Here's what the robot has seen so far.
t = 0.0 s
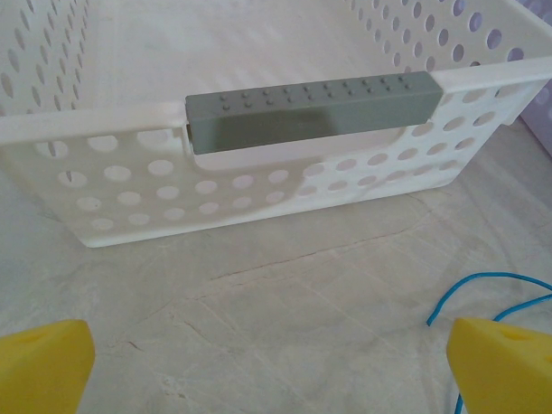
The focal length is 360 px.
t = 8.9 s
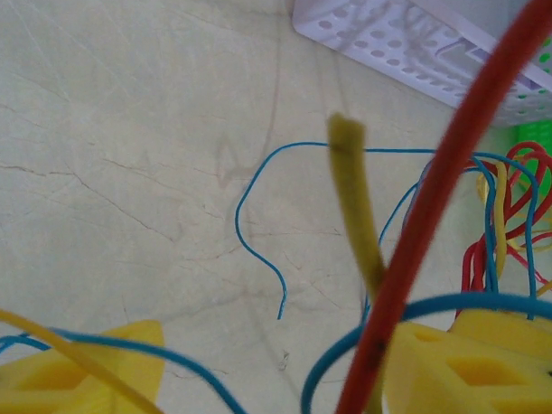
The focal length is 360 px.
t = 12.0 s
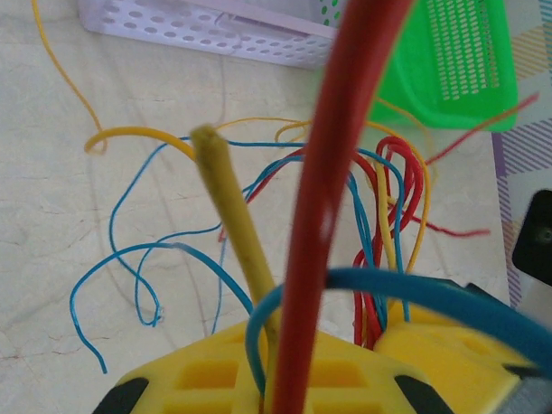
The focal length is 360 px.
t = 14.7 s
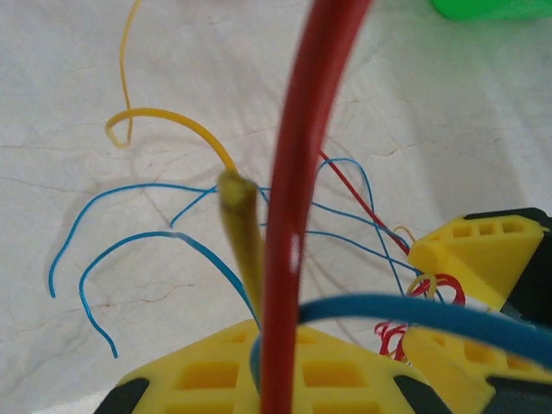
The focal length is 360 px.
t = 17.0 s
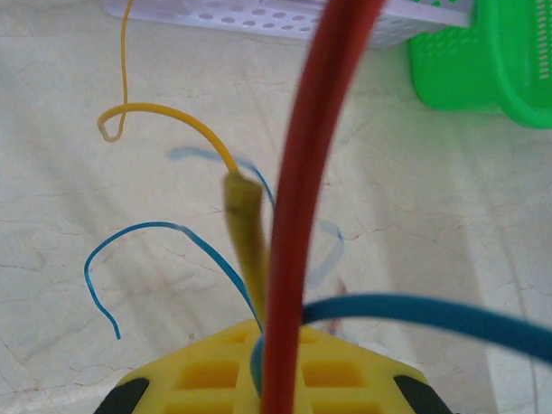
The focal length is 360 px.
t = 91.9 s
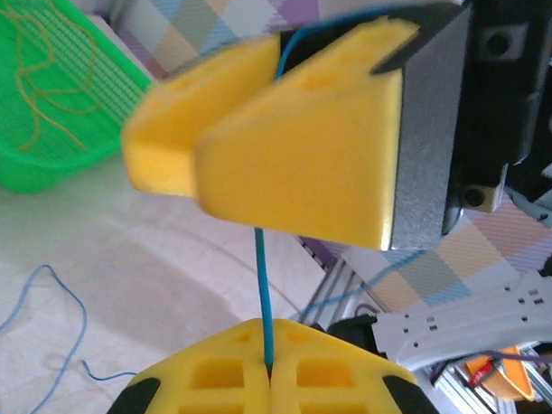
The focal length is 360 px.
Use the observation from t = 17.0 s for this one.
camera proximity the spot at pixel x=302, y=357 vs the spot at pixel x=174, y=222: the spot at pixel x=302, y=357
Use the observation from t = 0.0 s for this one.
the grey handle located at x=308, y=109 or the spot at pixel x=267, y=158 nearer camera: the grey handle located at x=308, y=109
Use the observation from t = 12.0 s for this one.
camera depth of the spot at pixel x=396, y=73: 31.0 cm
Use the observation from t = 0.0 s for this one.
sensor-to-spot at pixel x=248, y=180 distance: 13.9 cm
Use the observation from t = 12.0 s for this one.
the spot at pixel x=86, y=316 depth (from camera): 23.2 cm
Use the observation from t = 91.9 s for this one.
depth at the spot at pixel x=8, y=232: 37.1 cm
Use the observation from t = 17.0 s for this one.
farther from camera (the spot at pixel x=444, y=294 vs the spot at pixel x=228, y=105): the spot at pixel x=444, y=294
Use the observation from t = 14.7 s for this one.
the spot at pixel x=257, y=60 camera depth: 25.7 cm
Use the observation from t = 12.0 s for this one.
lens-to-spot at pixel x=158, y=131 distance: 26.9 cm
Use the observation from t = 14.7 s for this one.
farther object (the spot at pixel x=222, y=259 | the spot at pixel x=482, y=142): the spot at pixel x=482, y=142
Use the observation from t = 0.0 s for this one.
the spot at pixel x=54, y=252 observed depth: 15.9 cm
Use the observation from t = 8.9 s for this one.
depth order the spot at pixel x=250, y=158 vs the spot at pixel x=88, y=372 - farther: the spot at pixel x=250, y=158
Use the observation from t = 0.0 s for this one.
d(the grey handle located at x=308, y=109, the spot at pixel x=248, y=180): 4.4 cm
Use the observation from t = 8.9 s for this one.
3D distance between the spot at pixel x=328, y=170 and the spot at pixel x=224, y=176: 7.6 cm
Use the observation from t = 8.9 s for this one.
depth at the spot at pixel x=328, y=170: 24.5 cm
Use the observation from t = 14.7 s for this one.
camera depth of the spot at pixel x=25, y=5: 19.8 cm
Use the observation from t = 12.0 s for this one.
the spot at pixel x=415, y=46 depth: 50.5 cm
